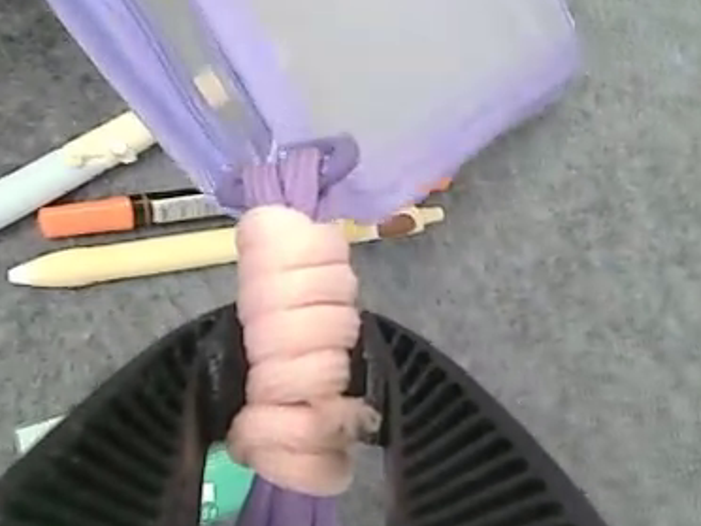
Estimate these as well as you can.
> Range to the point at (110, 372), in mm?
~262 millimeters
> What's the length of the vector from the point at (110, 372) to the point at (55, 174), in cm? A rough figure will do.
~6 centimeters
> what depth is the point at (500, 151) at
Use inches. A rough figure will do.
~13 inches
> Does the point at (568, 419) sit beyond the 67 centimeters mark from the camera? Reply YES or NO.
NO
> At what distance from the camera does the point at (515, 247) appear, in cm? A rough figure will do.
~33 centimeters
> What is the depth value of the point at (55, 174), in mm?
~249 millimeters
